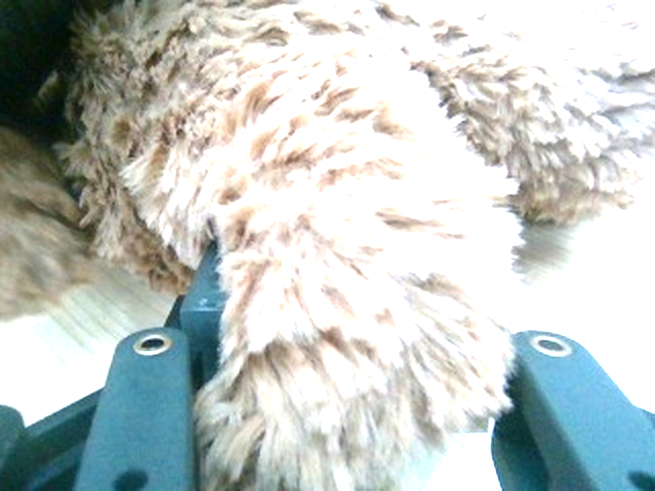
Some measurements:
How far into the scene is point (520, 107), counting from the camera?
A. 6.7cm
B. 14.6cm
B
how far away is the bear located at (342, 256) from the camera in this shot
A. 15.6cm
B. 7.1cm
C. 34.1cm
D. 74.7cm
B
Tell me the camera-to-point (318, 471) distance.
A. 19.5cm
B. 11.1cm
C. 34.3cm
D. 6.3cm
D
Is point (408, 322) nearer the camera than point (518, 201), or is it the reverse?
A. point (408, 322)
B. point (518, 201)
A
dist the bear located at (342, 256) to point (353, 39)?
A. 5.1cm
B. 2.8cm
A
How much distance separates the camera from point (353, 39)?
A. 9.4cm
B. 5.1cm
A
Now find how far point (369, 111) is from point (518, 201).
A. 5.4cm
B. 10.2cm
B
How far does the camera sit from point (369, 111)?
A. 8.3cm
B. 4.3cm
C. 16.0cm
A
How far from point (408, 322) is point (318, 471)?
2.5cm.
